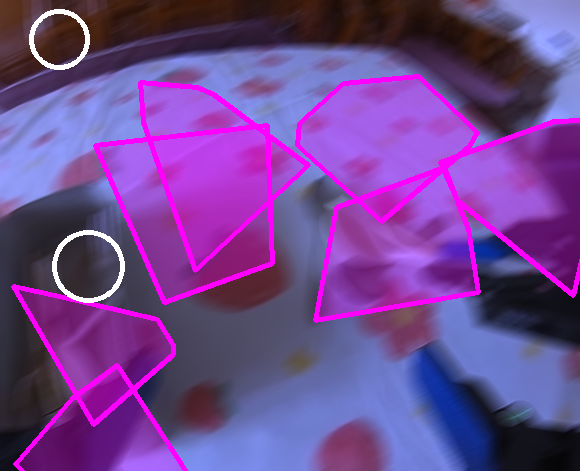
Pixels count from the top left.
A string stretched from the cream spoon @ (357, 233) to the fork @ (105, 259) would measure 20.9 cm.
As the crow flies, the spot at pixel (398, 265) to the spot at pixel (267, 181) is 15.1 cm.
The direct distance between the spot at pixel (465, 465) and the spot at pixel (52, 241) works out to 33.5 cm.
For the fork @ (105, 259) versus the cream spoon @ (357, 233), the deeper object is the cream spoon.
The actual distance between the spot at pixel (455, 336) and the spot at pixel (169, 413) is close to 22.9 cm.
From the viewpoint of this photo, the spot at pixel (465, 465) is 6.0 cm away.
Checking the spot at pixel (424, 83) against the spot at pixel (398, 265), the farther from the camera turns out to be the spot at pixel (424, 83).
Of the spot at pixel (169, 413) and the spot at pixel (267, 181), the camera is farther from the spot at pixel (267, 181).
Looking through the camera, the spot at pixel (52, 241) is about 24.4 cm away.
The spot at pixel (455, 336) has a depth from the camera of 23.3 cm.
